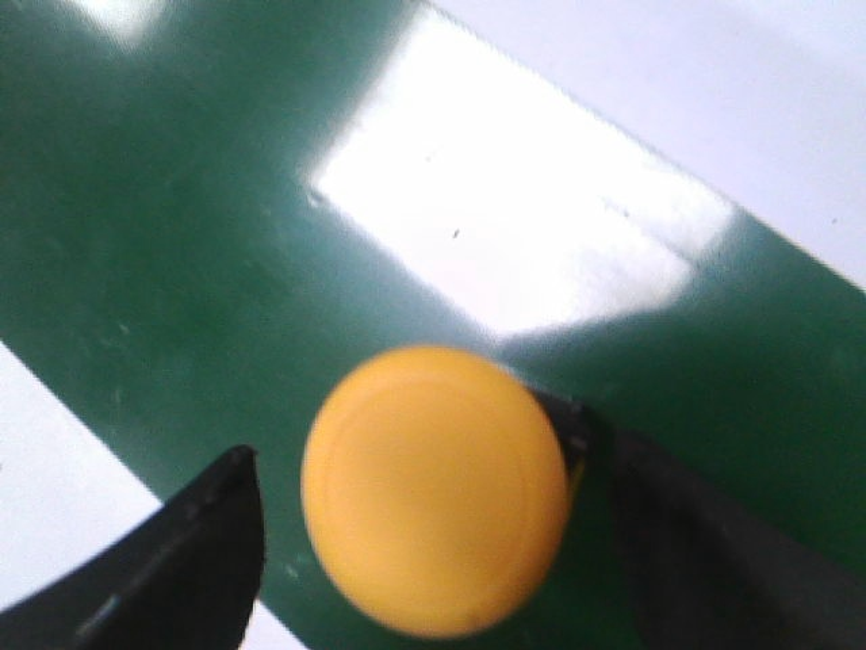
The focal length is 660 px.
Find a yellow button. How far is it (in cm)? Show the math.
Position in the image: (435, 484)
Edge pixels: (308, 533), (557, 449)
Size in the image = sqrt((557 - 308)^2 + (533 - 449)^2) = 263 px
Real size ≈ 4.3 cm
Distance = focal length * real size / size in the image = 660 * 4.3 / 263 = 10.8 cm
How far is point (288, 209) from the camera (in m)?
0.18
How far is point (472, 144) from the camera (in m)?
0.17
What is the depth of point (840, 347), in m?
0.15
